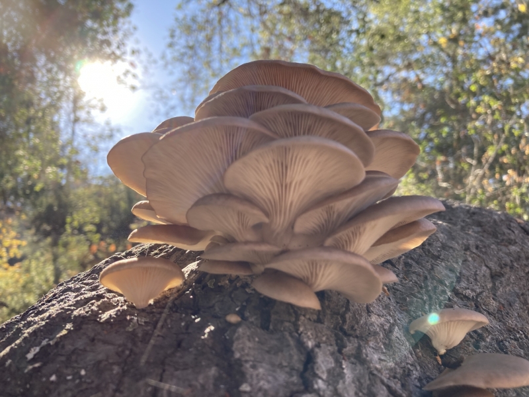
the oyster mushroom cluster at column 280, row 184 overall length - 17 centimetres
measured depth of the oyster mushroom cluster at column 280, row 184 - 20 centimetres
